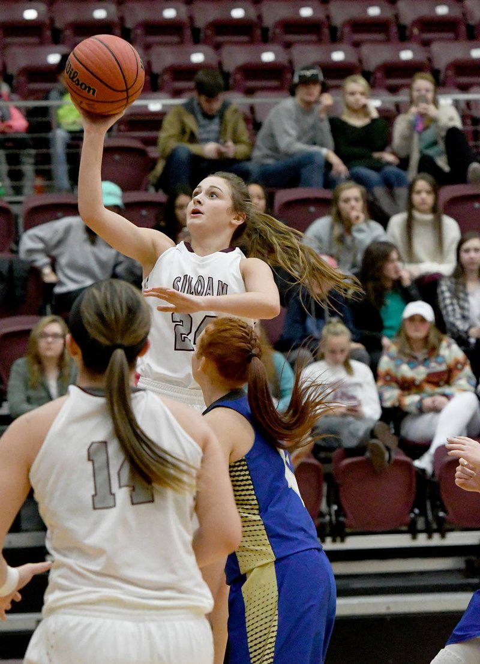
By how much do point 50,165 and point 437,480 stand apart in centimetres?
554

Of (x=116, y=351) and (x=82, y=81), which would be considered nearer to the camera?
(x=116, y=351)

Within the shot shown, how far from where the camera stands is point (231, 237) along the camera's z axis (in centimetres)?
744

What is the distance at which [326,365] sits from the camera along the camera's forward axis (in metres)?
12.2

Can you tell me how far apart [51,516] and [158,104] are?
12750mm

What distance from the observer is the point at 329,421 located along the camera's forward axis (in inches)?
466

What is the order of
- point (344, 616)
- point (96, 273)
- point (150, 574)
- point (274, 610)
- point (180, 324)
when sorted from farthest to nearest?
1. point (96, 273)
2. point (344, 616)
3. point (180, 324)
4. point (274, 610)
5. point (150, 574)

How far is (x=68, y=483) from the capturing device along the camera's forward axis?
4226 mm

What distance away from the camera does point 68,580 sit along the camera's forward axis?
4233 millimetres

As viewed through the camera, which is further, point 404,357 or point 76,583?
point 404,357

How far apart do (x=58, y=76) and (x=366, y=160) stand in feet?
9.41

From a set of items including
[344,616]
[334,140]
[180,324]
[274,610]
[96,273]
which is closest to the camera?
[274,610]

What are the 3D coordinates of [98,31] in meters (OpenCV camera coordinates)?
(-1.45, -3.08, 19.76)

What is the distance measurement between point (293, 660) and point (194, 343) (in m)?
1.53

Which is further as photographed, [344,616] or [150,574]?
[344,616]

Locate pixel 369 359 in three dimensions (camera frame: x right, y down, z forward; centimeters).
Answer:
(86, 18, 1281)

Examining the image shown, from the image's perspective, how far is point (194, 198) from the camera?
23.5 ft

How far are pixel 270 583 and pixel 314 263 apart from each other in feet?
6.71

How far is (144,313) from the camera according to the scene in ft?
14.5

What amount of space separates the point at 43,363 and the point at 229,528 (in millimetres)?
7362

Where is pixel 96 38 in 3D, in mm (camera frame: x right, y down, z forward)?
(-507, -1041, 6848)

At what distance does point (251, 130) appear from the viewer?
17.9 metres

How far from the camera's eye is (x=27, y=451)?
13.8ft
